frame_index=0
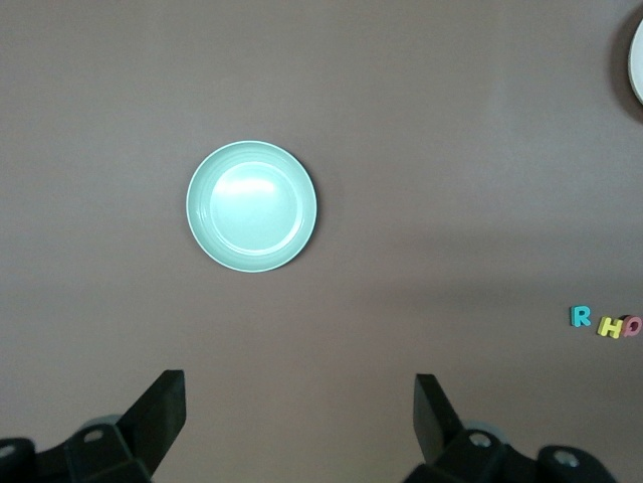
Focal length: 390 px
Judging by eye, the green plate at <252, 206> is 61.5 cm from the camera.
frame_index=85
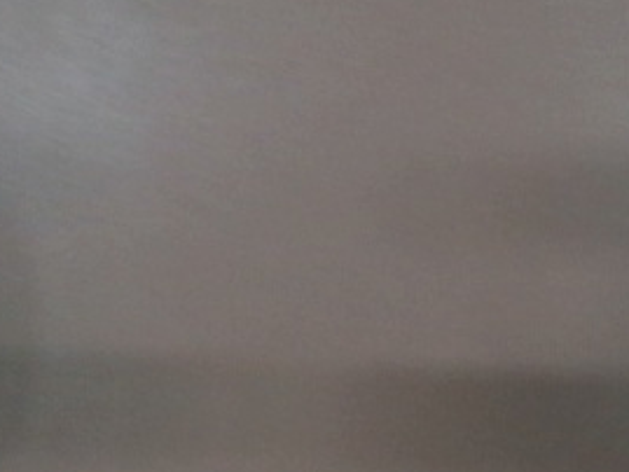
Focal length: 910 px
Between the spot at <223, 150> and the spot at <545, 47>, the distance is 11.0 cm.
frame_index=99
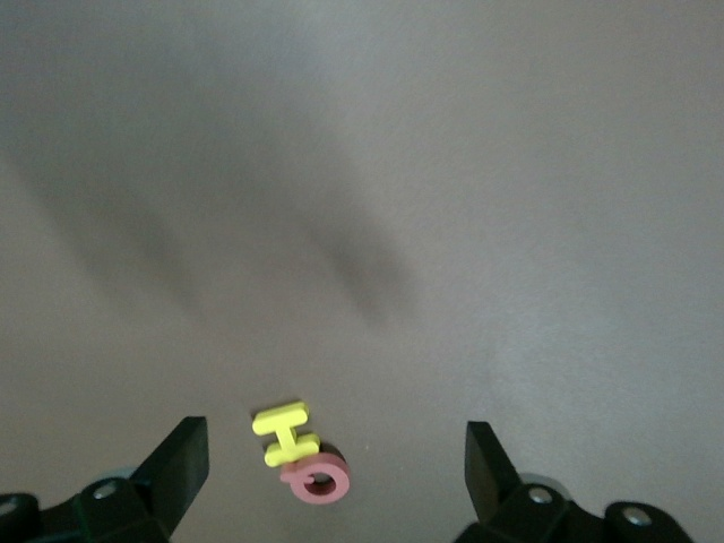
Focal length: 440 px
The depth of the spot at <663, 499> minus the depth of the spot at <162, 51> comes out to 3.6 cm.
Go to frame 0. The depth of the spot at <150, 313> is 64.4 cm.
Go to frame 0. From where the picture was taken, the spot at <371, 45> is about 58.8 cm away.
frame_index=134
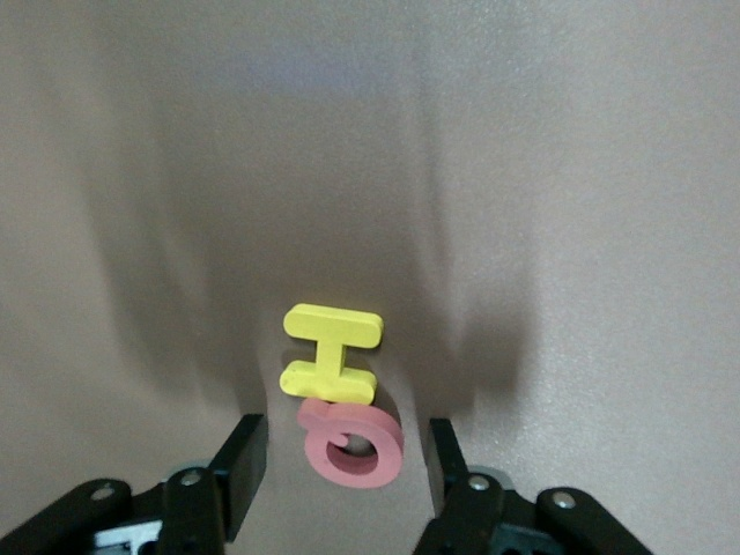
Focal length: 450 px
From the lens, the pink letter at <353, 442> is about 14.9 cm away.
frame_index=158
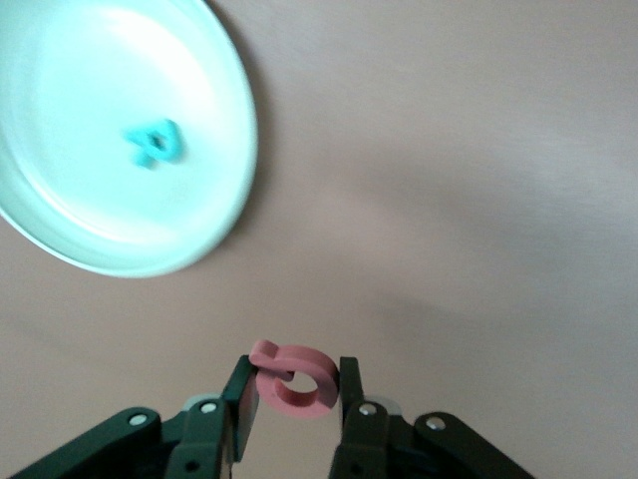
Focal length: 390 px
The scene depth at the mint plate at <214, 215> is 25.6 cm.
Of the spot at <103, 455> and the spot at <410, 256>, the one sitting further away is the spot at <410, 256>.
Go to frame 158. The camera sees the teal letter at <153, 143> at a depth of 24.8 cm.
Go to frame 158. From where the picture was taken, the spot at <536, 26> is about 21.2 cm away.
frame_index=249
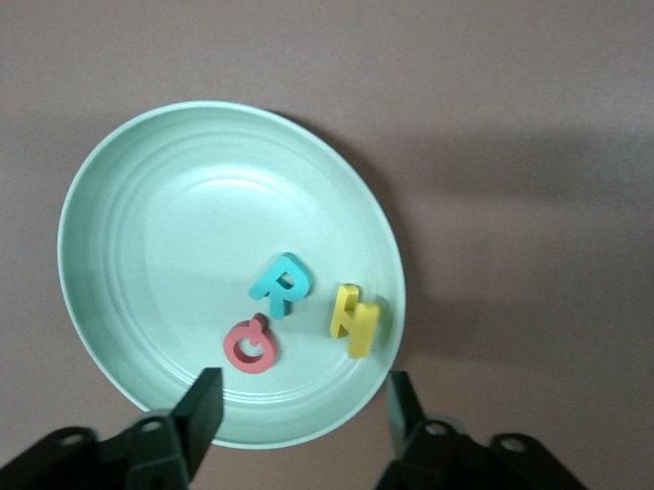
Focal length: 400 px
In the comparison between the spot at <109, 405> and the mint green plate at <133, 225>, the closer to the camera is the mint green plate at <133, 225>.
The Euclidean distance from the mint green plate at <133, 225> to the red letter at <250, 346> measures 10.2 cm.
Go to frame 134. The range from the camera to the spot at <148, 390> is 16.3 cm.
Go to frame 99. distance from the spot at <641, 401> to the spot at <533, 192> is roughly 13.3 cm
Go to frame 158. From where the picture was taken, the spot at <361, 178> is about 25.2 cm away.
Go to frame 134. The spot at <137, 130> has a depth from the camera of 14.5 cm.
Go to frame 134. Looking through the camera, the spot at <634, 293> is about 13.4 cm away.
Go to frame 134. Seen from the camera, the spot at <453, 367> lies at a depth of 14.6 cm.
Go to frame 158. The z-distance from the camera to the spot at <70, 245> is 27.4 cm.
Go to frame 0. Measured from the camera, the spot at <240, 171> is 60.8 cm away.
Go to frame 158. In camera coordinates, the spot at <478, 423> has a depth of 30.7 cm.
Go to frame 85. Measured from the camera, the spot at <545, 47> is 28.9 cm away.
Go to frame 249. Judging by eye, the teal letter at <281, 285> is 22.3 cm from the camera.
